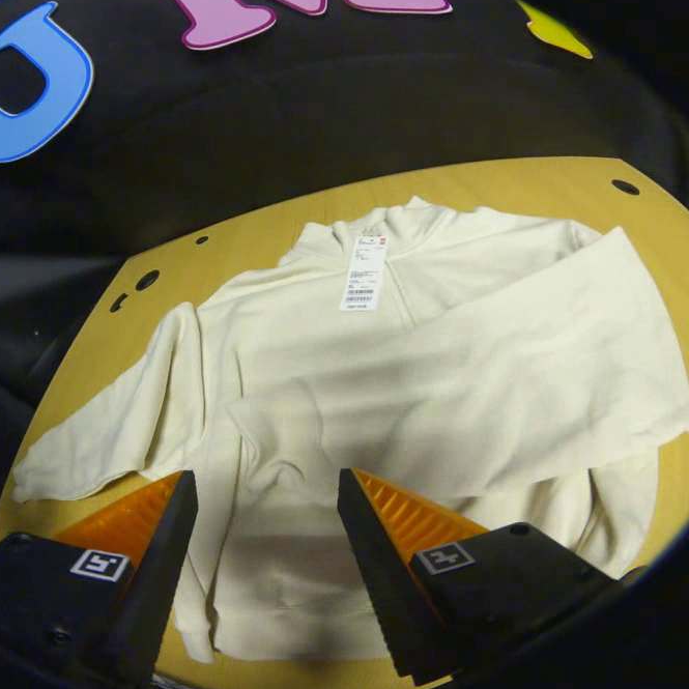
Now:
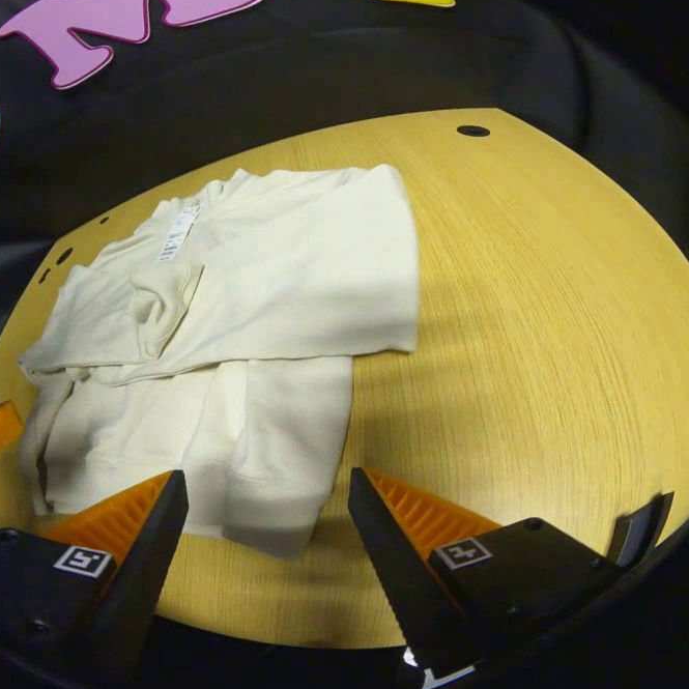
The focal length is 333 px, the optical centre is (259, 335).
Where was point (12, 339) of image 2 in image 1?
[78, 376]
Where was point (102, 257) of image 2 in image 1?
[230, 289]
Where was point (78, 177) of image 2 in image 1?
[180, 178]
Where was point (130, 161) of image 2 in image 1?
[256, 165]
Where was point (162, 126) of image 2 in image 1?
[311, 126]
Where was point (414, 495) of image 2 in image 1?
on the gripper
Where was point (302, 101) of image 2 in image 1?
[469, 126]
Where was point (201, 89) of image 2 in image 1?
[370, 89]
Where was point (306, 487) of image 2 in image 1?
out of view
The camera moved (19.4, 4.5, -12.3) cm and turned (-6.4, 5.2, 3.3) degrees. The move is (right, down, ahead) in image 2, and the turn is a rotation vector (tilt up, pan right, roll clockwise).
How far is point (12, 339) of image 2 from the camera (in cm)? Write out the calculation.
Same point in image 1: (78, 376)
Lens distortion: too large to triangulate
Depth: about 54.6 cm
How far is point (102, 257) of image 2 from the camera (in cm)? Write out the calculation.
Same point in image 1: (230, 289)
Lens distortion: too large to triangulate
Depth: about 51.3 cm
